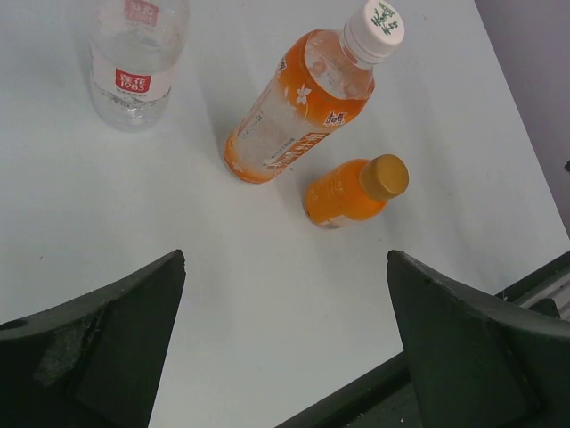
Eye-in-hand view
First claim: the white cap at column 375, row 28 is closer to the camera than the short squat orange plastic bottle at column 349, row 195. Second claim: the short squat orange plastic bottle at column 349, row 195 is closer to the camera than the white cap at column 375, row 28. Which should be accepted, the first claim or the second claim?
the first claim

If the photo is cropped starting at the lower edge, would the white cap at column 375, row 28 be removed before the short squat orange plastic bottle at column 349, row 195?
no

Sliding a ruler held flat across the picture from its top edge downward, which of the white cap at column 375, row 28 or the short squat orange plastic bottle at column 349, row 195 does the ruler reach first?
the white cap

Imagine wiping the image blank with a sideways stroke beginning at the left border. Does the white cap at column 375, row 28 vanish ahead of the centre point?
no

